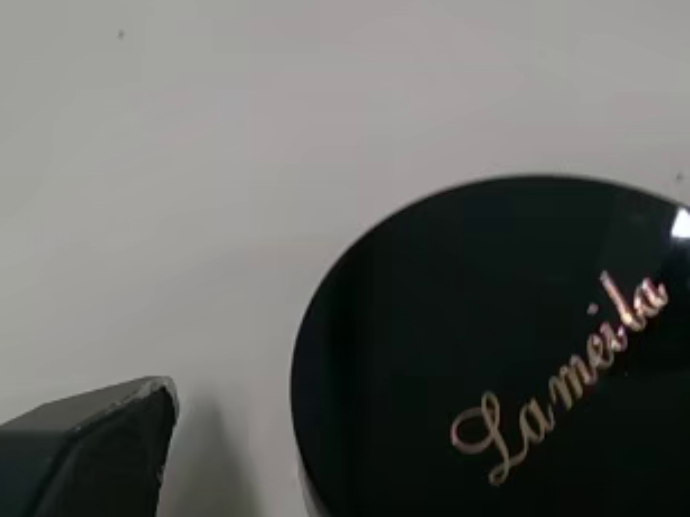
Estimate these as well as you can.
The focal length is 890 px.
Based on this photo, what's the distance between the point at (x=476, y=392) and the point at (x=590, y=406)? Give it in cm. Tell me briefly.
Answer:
About 1 cm apart.
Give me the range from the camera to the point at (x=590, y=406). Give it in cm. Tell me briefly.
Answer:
Roughly 8 cm.
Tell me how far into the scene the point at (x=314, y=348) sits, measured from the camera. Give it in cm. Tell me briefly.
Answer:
Approximately 8 cm.
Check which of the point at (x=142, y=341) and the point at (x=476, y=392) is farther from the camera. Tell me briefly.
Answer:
It's the point at (x=142, y=341).
